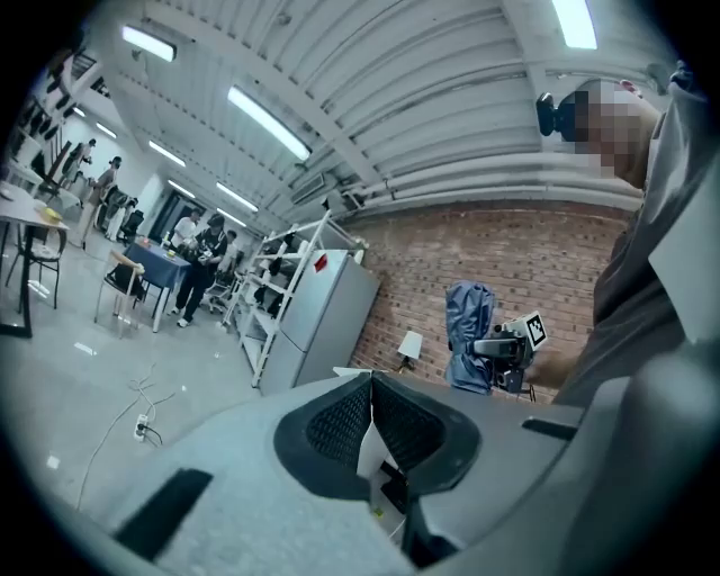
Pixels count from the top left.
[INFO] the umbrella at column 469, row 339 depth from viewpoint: 27 centimetres.
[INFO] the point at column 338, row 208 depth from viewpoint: 267 centimetres.
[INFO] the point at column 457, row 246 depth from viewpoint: 143 centimetres.
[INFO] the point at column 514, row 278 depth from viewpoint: 103 centimetres.
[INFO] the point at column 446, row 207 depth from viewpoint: 168 centimetres.
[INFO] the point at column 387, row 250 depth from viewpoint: 195 centimetres.
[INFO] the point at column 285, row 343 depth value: 137 centimetres.
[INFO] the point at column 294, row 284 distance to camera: 161 centimetres.
